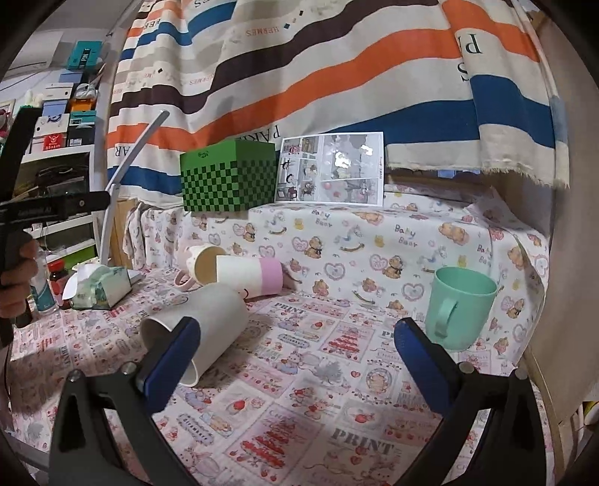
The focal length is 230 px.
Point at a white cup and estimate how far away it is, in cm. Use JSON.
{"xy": [254, 277], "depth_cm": 35.9}
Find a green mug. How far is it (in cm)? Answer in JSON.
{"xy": [462, 296], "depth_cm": 19.6}
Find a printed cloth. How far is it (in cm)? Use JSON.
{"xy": [252, 70], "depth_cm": 38.6}
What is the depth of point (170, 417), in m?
0.15
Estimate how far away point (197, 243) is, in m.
0.43
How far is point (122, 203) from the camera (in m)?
1.08
